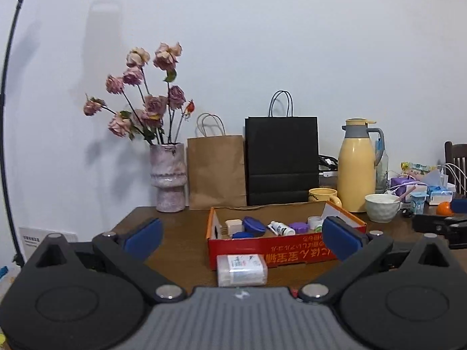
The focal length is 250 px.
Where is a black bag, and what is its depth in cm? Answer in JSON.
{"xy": [282, 162], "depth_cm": 85.7}
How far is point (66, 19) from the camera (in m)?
0.833
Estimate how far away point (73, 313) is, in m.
0.041
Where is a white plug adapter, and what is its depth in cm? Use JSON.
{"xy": [233, 226], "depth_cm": 62.1}
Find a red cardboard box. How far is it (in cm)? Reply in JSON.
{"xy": [271, 249], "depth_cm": 44.5}
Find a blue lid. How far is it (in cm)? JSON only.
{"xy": [254, 225], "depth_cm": 61.2}
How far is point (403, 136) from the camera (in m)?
1.016
